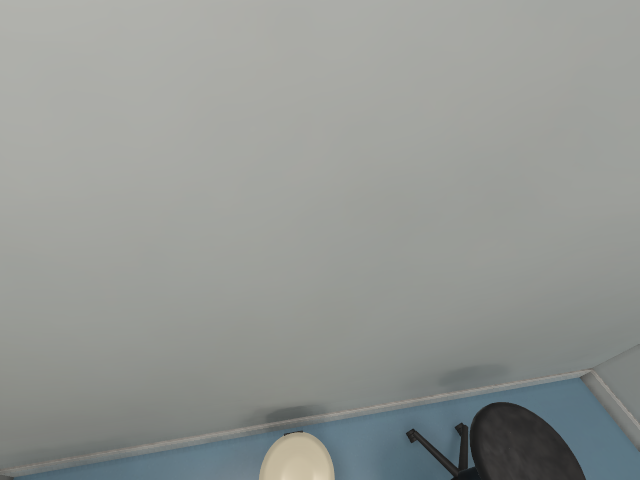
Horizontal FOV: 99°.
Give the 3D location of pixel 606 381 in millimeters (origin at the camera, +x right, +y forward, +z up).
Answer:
(1589, 1516, -785)

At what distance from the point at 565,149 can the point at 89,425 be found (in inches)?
55.96

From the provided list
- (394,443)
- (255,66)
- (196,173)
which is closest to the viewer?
(255,66)

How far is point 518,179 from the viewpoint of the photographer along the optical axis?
455 mm

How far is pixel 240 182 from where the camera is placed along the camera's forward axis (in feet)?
1.22

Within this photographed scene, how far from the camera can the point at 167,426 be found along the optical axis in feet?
3.34

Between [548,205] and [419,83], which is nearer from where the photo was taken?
[419,83]

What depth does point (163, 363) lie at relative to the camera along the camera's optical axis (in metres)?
0.68

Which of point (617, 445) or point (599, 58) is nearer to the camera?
point (599, 58)

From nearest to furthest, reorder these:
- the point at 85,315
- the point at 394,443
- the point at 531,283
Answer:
the point at 85,315 < the point at 531,283 < the point at 394,443

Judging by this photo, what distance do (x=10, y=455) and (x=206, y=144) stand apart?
4.641 ft

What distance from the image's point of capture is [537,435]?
88.6 cm

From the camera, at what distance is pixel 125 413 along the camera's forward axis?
2.830 feet

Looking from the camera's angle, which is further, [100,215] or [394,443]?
[394,443]

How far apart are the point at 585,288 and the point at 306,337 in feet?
2.71

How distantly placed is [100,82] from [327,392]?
1118 mm

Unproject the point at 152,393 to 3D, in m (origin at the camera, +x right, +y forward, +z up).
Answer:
(-0.486, 0.793, -0.445)

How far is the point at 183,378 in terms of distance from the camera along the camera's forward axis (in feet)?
2.49

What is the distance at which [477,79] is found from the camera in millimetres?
330

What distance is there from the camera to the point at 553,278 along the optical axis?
723 mm

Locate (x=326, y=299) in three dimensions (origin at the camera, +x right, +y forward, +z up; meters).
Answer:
(0.014, 0.607, -0.132)

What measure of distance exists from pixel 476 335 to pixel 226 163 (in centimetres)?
95.2

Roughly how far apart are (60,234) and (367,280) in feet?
1.68
